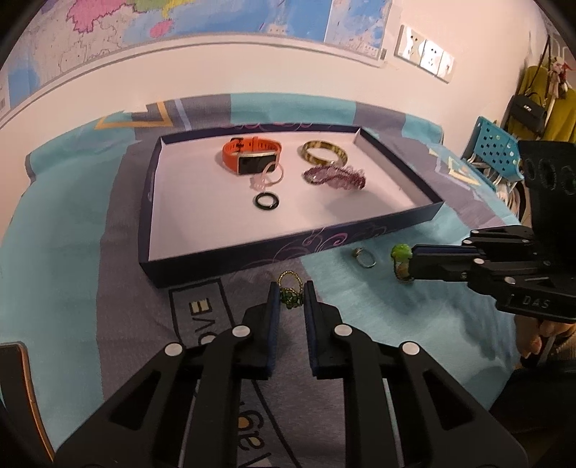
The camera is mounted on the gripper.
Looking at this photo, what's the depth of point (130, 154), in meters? 0.231
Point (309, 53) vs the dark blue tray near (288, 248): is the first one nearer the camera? No.
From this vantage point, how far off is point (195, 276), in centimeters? 13.9
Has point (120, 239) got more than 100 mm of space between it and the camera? Yes.
